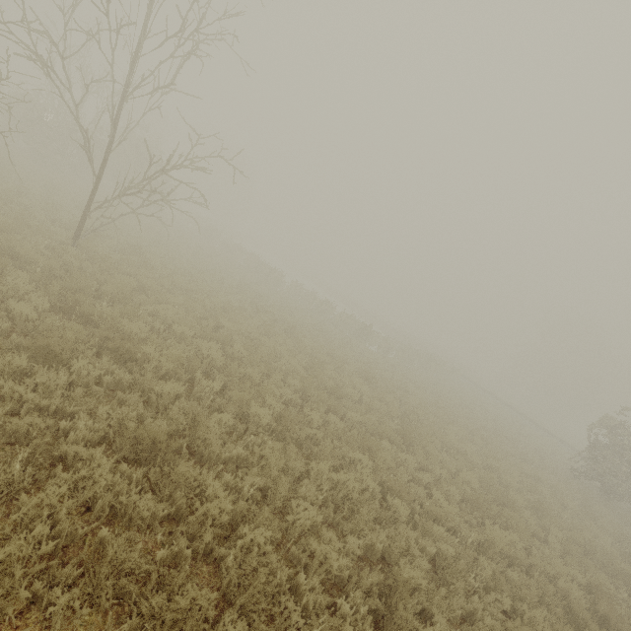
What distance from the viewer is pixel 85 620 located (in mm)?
3076

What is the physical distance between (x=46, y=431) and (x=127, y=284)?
6.82 m

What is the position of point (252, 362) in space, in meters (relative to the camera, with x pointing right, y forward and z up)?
(-2.05, 10.32, -1.53)

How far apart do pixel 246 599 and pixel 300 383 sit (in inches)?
257

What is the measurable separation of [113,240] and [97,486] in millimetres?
12632

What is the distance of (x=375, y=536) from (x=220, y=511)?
2.94 meters

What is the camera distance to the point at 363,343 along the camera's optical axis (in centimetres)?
2409

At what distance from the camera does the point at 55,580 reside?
10.3ft

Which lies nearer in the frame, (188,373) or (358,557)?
(358,557)

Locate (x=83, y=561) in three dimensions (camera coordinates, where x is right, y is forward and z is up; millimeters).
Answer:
(-2566, 3486, -2718)

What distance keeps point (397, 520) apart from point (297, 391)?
457 centimetres

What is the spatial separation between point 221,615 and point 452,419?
1657 centimetres

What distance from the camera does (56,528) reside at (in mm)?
3373

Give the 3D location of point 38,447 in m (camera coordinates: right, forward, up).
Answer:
(-3.84, 4.38, -1.83)

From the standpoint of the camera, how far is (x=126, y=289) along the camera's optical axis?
9367 mm

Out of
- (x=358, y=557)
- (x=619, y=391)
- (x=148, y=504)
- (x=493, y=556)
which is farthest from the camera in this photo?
(x=619, y=391)

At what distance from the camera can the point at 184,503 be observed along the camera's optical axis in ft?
14.5

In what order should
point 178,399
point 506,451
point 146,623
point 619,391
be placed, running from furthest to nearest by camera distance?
point 619,391, point 506,451, point 178,399, point 146,623

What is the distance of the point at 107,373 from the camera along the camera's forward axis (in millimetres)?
6246

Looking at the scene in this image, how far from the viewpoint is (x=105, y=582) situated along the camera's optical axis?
307cm

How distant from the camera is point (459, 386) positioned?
1224 inches

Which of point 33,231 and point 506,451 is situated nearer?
point 33,231
